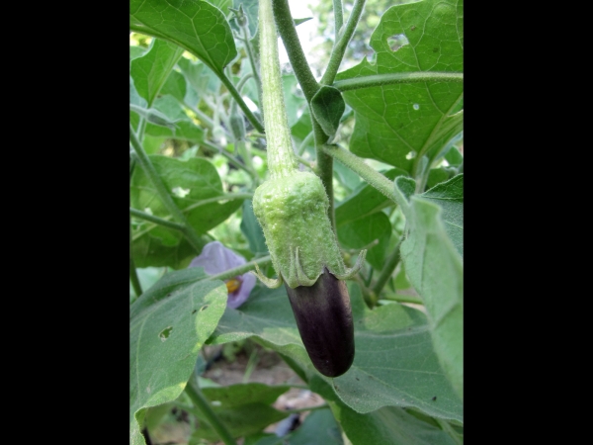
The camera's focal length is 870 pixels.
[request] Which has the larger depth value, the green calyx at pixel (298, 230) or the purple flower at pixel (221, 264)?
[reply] the purple flower
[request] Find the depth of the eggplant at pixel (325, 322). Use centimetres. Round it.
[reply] 31 cm
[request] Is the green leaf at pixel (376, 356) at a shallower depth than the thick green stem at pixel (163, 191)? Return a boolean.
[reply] true
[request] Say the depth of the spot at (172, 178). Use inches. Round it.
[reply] 21 in
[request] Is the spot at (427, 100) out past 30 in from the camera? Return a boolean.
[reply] false
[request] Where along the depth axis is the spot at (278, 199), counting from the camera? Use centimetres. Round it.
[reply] 31 cm
